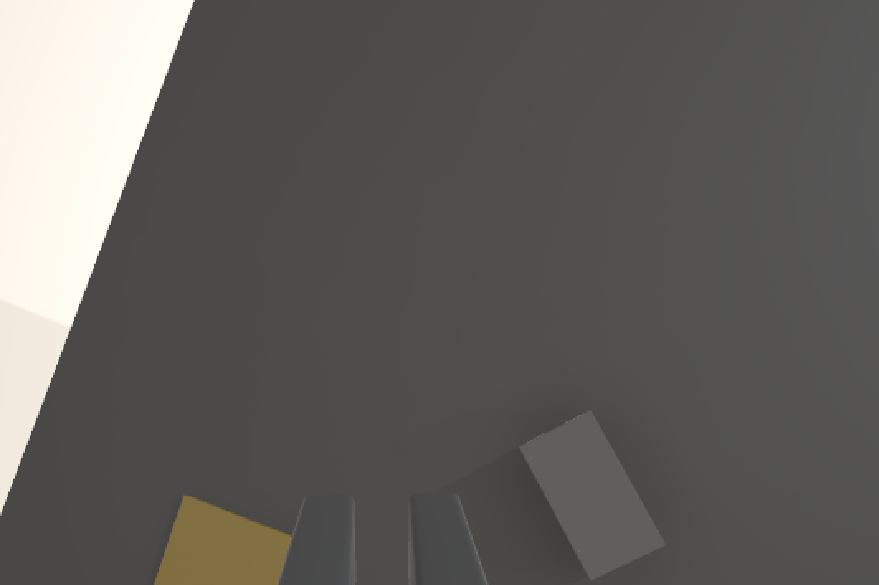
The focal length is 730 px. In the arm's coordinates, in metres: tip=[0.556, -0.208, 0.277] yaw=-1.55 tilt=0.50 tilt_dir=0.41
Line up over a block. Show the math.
Block: at (592, 496)
Where the gripper would land: (484, 469)
Error right in the picture ≈ 0.057 m
Error up in the picture ≈ -0.013 m
Picture right, in the arm's axes = (cos(yaw), sin(yaw)) = (cos(-1.55), sin(-1.55)) = (0.021, -1.000)
Picture up, in the arm's axes = (-sin(yaw), cos(yaw)) = (1.000, 0.021)
Move = error right * picture right + error up * picture up = 0.057 * (0.021, -1.000) + (-0.013) * (1.000, 0.021) = (-0.012, -0.057) m
New position = tip + move = (0.556, -0.208) + (-0.012, -0.057) = (0.544, -0.265) m
Distance to move = sqrt((-0.012)^2 + (-0.057)^2) = 0.058 m
Already lined up (within 0.02 m)? 0.058 >= 0.02, so no
